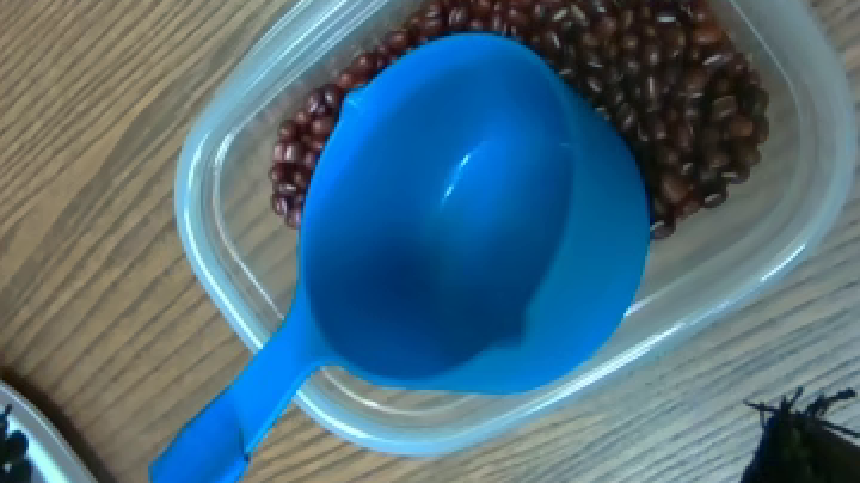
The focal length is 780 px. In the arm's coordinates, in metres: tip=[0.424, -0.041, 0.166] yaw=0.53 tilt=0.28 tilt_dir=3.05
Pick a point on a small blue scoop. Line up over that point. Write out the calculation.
Small blue scoop: pixel (474, 225)
Going straight down, the gripper lands at: (492, 167)
Offset right in the picture ≈ -0.004 m
Offset up in the picture ≈ -0.017 m
Picture right, in the arm's axes = (cos(yaw), sin(yaw)) = (cos(0.53), sin(0.53)) = (0.863, 0.506)
Picture up, in the arm's axes = (-sin(yaw), cos(yaw)) = (-0.506, 0.863)
Move = offset right × picture right + offset up × picture up = -0.004 × (0.863, 0.506) + (-0.017) × (-0.506, 0.863) = (0.005, -0.017) m
Goal = tip + move = (0.424, -0.041) + (0.005, -0.017) = (0.429, -0.058) m
Distance to move = √(0.005² + (-0.017)²) = 0.018 m
Lined up to begin with (within 0.02 m)? 0.018 < 0.02, so yes
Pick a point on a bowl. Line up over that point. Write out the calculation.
Bowl: pixel (734, 249)
Going straight down, the gripper lands at: (492, 167)
Offset right in the picture ≈ 0.060 m
Offset up in the picture ≈ -0.008 m
Picture right, in the arm's axes = (cos(yaw), sin(yaw)) = (cos(0.53), sin(0.53)) = (0.863, 0.506)
Picture up, in the arm's axes = (-sin(yaw), cos(yaw)) = (-0.506, 0.863)
Move = offset right × picture right + offset up × picture up = 0.060 × (0.863, 0.506) + (-0.008) × (-0.506, 0.863) = (0.056, 0.023) m
Goal = tip + move = (0.424, -0.041) + (0.056, 0.023) = (0.480, -0.018) m
Distance to move = √(0.056² + 0.023²) = 0.061 m
Lined up to begin with (within 0.02 m)? 0.061 ≥ 0.02, so no
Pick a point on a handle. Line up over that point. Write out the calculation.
Handle: pixel (199, 467)
Going straight down, the gripper lands at: (492, 167)
Offset right in the picture ≈ -0.071 m
Offset up in the picture ≈ -0.077 m
Picture right, in the arm's axes = (cos(yaw), sin(yaw)) = (cos(0.53), sin(0.53)) = (0.863, 0.506)
Picture up, in the arm's axes = (-sin(yaw), cos(yaw)) = (-0.506, 0.863)
Move = offset right × picture right + offset up × picture up = -0.071 × (0.863, 0.506) + (-0.077) × (-0.506, 0.863) = (-0.022, -0.102) m
Goal = tip + move = (0.424, -0.041) + (-0.022, -0.102) = (0.402, -0.143) m
Distance to move = √((-0.022)² + (-0.102)²) = 0.104 m
Lined up to begin with (within 0.02 m)? 0.104 ≥ 0.02, so no
